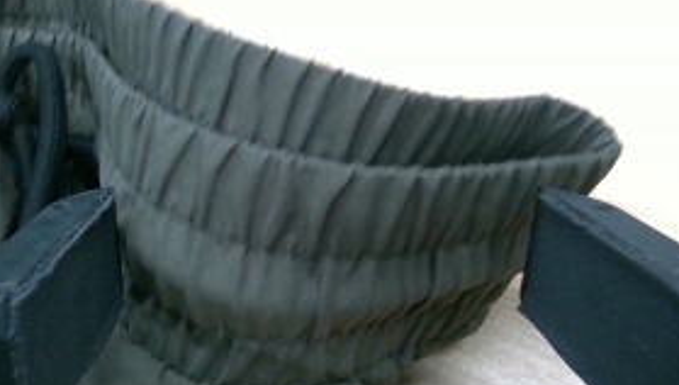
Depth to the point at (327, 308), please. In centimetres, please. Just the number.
9.5
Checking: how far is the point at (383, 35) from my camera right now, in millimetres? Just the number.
232
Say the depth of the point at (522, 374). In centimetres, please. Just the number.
14.3
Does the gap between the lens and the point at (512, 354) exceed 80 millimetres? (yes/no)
yes
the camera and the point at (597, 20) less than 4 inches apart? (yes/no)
no
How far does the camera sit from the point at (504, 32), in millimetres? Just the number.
231
